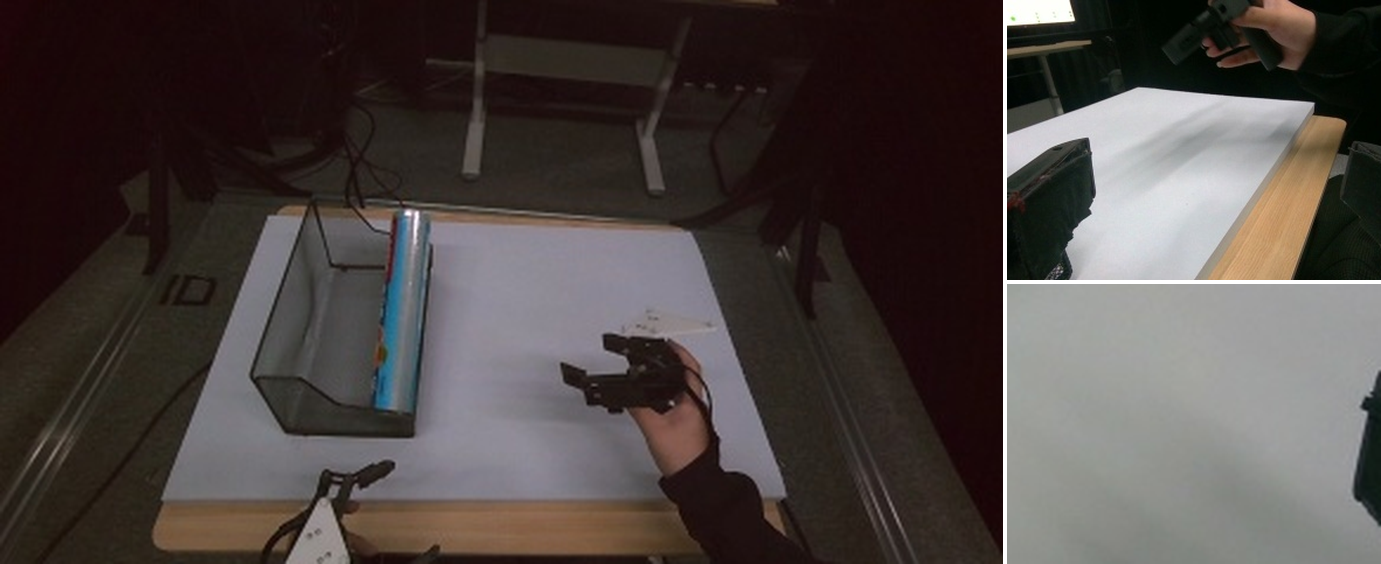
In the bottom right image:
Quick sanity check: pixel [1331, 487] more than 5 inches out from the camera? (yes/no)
yes
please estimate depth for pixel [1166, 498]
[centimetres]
I'd estimate 24.2 centimetres.
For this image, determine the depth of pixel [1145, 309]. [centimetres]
Roughly 29.5 centimetres from the viewpoint.
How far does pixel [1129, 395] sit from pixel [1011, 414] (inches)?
Estimated: 2.2 inches.
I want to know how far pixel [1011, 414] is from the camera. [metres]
I'd say 0.259 metres.
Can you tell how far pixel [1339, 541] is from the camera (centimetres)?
Close to 23.8 centimetres.
